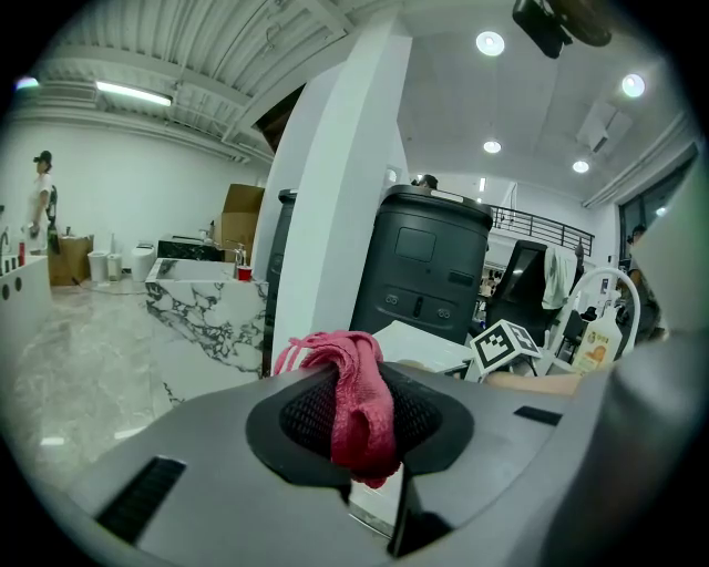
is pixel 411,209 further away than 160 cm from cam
No.
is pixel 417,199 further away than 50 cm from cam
Yes.
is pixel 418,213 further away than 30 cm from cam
Yes.
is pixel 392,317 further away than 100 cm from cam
No.
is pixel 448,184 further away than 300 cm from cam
Yes.
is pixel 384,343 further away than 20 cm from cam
Yes.
